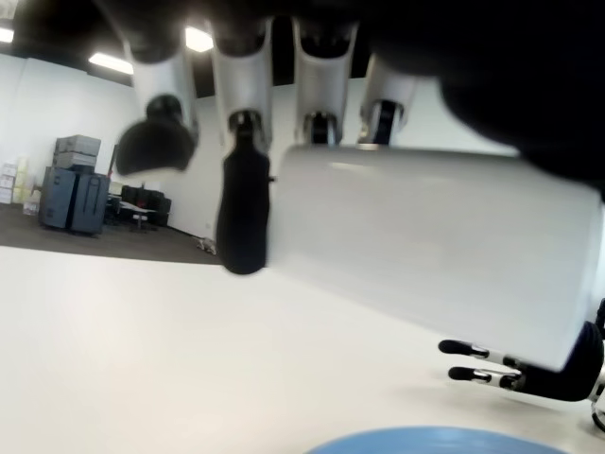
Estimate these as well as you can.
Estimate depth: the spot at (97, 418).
Roughly 6 inches
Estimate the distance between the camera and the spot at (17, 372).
Roughly 6 inches
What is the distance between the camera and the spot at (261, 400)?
Roughly 9 inches
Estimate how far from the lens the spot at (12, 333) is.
Roughly 8 inches
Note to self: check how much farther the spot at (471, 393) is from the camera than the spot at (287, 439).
Roughly 5 inches
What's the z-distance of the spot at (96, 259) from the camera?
Roughly 20 inches
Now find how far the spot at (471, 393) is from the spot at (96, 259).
Roughly 20 inches
